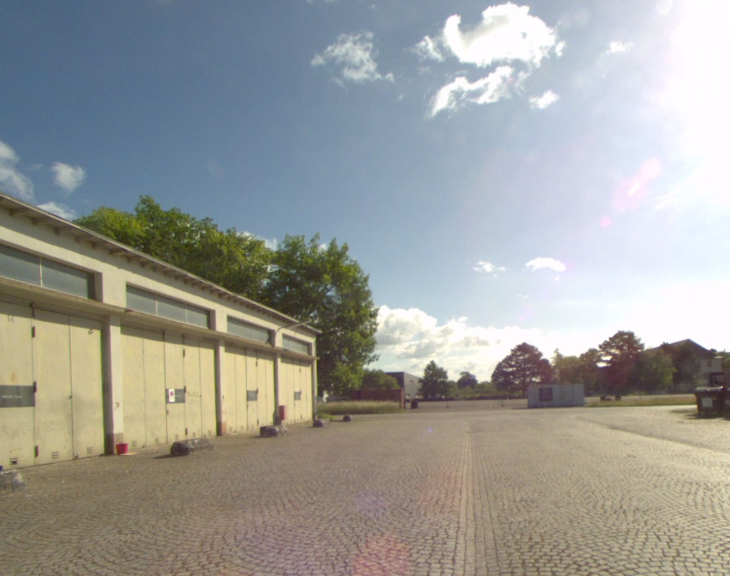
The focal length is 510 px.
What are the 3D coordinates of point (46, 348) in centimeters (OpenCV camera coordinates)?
(-708, 153, 1324)

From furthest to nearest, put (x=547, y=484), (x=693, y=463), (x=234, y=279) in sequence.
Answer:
(x=234, y=279) > (x=693, y=463) > (x=547, y=484)

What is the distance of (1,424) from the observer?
463 inches

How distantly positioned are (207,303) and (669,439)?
17114 millimetres

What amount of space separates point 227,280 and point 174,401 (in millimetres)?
16948

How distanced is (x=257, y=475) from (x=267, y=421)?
1442 centimetres

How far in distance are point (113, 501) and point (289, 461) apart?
486cm

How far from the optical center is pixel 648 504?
626 centimetres

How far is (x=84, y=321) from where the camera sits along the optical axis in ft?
47.4

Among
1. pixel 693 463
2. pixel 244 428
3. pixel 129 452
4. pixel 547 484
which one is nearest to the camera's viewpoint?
pixel 547 484

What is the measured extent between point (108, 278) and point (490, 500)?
1213cm

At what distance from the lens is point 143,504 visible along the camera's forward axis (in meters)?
8.10

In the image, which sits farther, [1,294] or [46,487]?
[1,294]

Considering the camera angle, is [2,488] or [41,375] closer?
[2,488]

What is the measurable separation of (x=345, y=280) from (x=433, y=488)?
2834cm

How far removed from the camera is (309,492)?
8603 millimetres

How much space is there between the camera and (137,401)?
629 inches

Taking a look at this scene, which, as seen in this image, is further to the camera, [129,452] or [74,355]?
[129,452]

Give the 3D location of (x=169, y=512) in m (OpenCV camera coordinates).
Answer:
(-2.70, 3.18, 7.37)

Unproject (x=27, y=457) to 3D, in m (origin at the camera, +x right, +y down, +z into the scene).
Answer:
(-7.18, 3.77, 12.16)

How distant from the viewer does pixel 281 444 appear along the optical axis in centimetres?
1736

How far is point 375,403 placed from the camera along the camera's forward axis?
175ft

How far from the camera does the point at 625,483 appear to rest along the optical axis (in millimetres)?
7921
